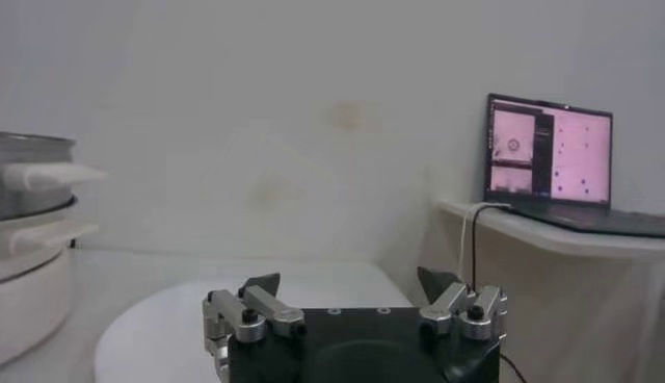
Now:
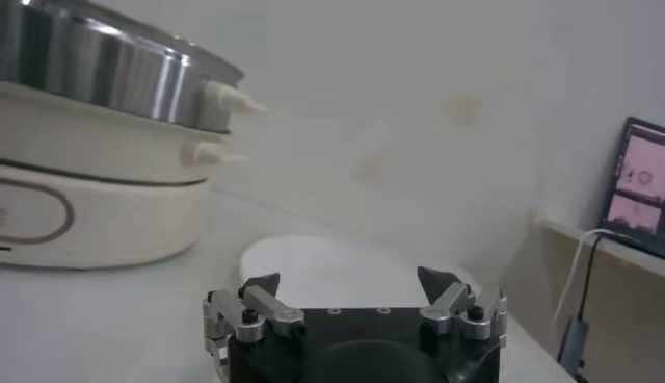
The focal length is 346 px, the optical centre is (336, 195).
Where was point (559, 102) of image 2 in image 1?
[427, 92]
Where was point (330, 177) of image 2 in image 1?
[226, 209]
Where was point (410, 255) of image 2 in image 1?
[323, 266]
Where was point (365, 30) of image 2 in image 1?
[226, 58]
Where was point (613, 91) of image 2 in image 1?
[470, 73]
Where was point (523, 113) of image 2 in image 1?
[397, 109]
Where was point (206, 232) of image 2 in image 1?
[81, 307]
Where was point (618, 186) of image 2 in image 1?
[494, 158]
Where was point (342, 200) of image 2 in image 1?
[244, 228]
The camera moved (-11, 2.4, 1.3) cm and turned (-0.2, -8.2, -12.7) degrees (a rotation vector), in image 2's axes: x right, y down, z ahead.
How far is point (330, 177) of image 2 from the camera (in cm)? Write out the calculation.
Same point in image 1: (226, 209)
Lens distortion: small
With the camera's turn undone = (226, 209) rotated by (0.2, 8.2, 12.7) degrees = (278, 189)
Parallax in x = 278 - 330 = -52 px
Pixels from centre = 278 - 336 = -58 px
Depth = (focal length * move right - pixels from centre * move ahead) / parallax = (346 * (-11) - (-58) * 1.3) / (-52) = (-3806 - (-75.4)) / (-52) = -3730.6 / (-52) = 71.7 cm
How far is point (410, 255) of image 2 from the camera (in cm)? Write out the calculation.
Same point in image 1: (323, 266)
Lens distortion: small
With the camera's turn undone = (323, 266) rotated by (0.2, 8.2, 12.7) degrees = (357, 266)
Parallax in x = 357 - 410 = -53 px
Pixels from centre = 357 - 336 = 21 px
Depth = (focal length * move right - pixels from centre * move ahead) / parallax = (346 * (-11) - 21 * 1.3) / (-53) = (-3806 - 27.3) / (-53) = -3833.3 / (-53) = 72.3 cm
